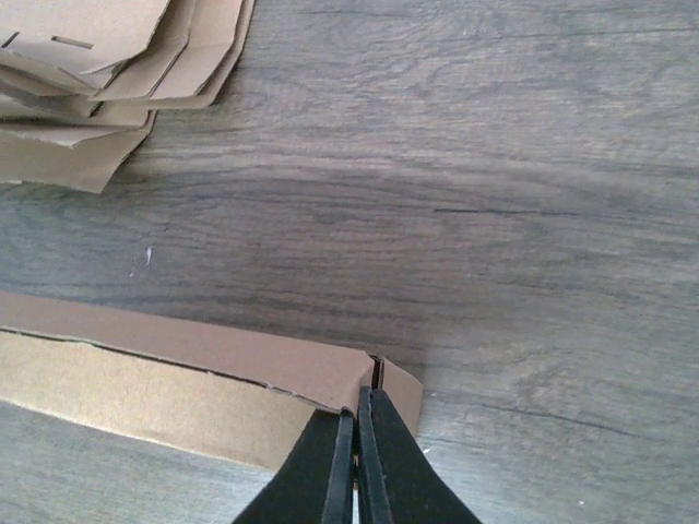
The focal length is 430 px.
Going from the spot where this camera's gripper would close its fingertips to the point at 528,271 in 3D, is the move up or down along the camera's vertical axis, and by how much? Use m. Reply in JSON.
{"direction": "up", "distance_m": 0.030}

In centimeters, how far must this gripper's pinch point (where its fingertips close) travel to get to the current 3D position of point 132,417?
6.3

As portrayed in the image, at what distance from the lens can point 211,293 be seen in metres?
0.267

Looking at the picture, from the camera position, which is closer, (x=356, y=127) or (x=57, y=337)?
(x=57, y=337)

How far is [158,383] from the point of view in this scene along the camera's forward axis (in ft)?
0.371

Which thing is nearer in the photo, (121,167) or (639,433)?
(639,433)

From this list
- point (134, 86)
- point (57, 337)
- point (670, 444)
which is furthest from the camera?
point (134, 86)

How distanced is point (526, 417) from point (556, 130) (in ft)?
0.510

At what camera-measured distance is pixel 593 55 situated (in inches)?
9.48

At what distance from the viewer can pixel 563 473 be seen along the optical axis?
200 millimetres

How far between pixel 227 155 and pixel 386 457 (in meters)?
0.260

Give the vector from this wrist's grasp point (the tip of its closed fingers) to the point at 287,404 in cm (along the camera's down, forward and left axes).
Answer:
(-0.1, 0.5, 1.6)

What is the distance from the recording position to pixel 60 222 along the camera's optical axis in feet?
1.017

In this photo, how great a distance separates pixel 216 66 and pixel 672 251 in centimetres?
28.8

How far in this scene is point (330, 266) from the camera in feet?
0.825

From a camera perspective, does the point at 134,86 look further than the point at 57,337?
Yes

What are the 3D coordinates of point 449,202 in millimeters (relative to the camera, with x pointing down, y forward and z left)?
(-34, 242, -58)

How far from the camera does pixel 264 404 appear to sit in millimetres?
102

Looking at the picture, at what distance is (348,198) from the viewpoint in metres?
0.258

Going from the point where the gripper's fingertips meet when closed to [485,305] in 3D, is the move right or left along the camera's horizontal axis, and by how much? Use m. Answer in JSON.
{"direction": "right", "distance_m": 0.072}

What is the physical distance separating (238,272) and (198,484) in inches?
4.89

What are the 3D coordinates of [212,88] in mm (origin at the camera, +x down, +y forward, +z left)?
(-115, 282, 90)

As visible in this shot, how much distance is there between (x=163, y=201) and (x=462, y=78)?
21.1 cm

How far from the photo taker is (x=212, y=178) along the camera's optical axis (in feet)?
0.938

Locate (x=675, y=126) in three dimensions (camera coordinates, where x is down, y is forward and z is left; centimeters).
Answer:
(-7.2, 22.2, -17.3)

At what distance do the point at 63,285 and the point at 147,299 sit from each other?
0.072m

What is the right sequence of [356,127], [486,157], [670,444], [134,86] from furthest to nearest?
1. [134,86]
2. [356,127]
3. [486,157]
4. [670,444]
